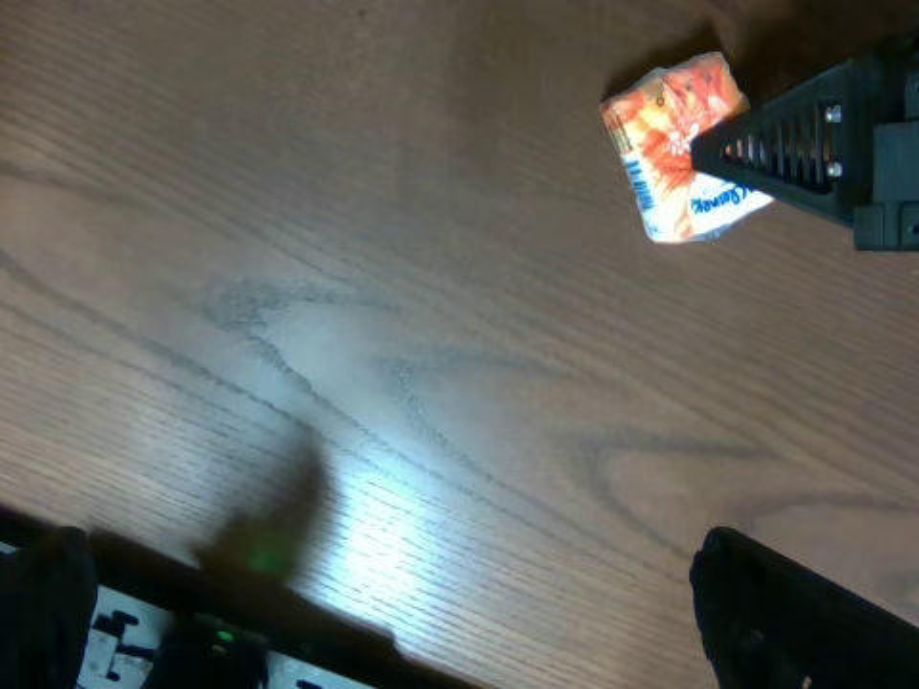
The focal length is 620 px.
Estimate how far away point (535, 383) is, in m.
0.33
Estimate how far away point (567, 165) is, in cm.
30.9
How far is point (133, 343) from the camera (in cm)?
33.9
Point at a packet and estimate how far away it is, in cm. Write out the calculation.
Location: (686, 96)
Edges: (659, 70), (721, 231)
Span in pixels = √((721 − 659)² + (231 − 70)²) = 173 px
Physical span ≈ 7.9 cm
Depth = focal length × physical span ÷ span in pixels = 620 × 7.9 ÷ 173 = 28.3 cm
